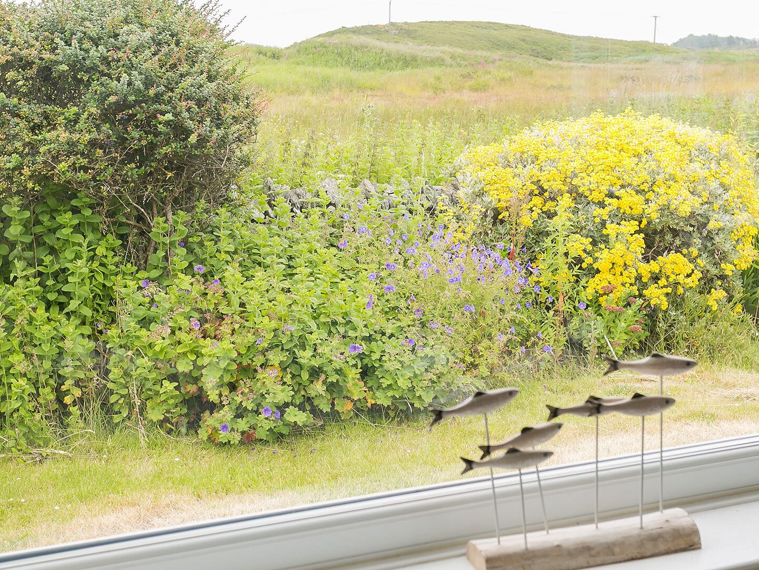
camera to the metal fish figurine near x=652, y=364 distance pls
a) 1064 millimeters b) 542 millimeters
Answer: a
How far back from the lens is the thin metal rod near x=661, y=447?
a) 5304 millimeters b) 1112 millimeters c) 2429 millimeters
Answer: b
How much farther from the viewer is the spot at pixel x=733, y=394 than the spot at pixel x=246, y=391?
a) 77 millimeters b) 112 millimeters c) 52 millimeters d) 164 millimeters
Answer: d
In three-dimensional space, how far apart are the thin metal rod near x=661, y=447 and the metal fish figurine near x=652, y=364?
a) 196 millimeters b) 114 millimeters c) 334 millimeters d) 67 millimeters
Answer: b
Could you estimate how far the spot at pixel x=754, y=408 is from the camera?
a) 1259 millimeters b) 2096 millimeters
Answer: a
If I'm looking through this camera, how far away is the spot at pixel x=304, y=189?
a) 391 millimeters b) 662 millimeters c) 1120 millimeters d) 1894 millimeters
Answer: c
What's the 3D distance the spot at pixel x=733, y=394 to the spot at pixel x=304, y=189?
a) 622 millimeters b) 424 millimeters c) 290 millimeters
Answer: a
